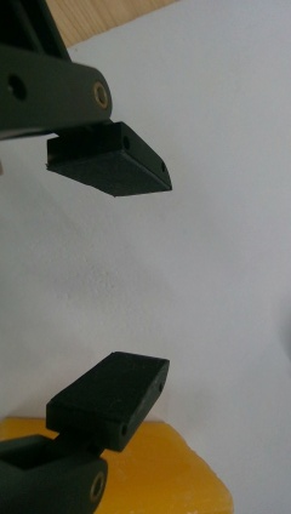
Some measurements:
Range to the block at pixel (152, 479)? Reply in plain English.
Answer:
The depth of the block at pixel (152, 479) is 12.1 centimetres.
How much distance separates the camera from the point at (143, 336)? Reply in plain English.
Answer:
The point at (143, 336) sits 17.8 centimetres from the camera.
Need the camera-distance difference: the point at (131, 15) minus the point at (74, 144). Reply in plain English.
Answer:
The depth gap between the point at (74, 144) and the farther point at (131, 15) is 9.8 centimetres.
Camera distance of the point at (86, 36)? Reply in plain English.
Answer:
From the viewpoint of this photo, the point at (86, 36) is 16.3 centimetres away.
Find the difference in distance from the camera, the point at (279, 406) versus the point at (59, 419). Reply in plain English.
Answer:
The depth of the point at (279, 406) exceeds that of the point at (59, 419) by 14.8 centimetres.
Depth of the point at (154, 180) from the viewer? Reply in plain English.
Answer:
The point at (154, 180) sits 9.4 centimetres from the camera.
